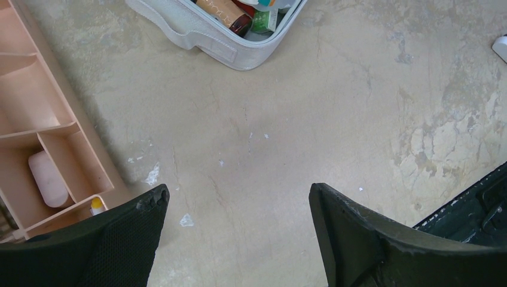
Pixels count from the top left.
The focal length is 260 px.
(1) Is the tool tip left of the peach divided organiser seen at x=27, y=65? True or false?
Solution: False.
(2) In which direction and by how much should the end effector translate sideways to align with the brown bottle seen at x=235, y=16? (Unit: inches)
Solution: Left: 0.7 in.
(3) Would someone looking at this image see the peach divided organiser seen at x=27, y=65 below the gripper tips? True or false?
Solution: False.
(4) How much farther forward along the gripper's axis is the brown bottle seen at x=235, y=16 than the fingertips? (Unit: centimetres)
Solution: 23.4 cm.
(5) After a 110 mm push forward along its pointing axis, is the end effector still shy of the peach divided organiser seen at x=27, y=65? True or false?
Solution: True.
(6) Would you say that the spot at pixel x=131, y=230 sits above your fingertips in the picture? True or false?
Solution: False.
